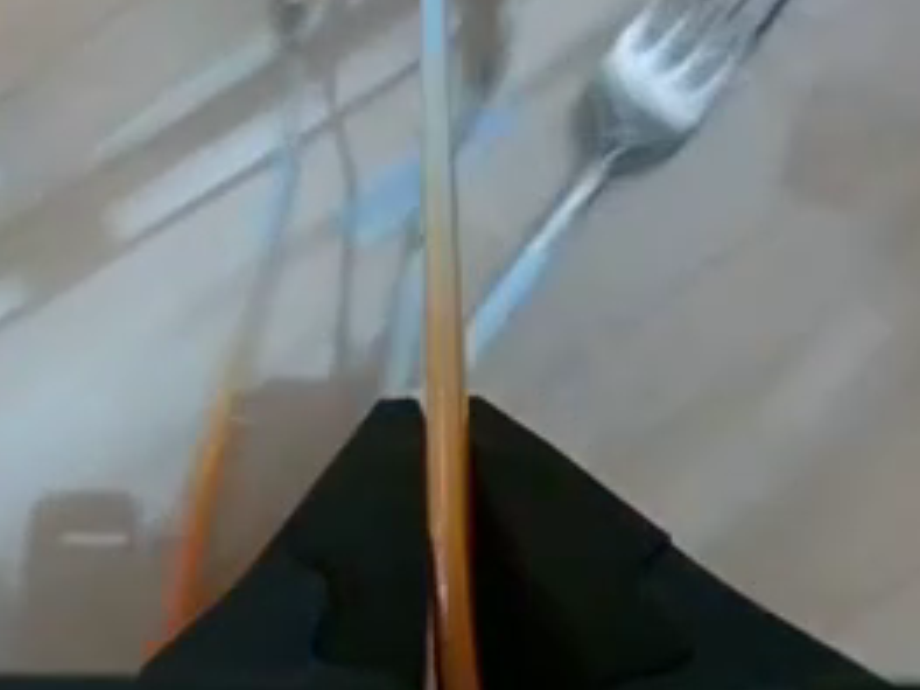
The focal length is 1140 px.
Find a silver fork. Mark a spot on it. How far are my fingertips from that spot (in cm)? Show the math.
Where the fingertips would meet: at (423, 445), depth ≈ 11.0 cm
Silver fork: at (683, 43), depth ≈ 21.8 cm
Ahead = object depth - fingertip depth = 21.8 - 11.0 = 10.8 cm
Right of the fingertips ≈ 6.0 cm
Down from the fingertips ≈ -5.8 cm
Total distance = √(ahead² + right² + down²) = √(10.8² + 6.0² + (-5.8)²) = 13.6 cm
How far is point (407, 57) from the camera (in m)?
0.21
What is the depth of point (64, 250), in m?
0.21
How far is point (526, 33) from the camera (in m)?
0.22
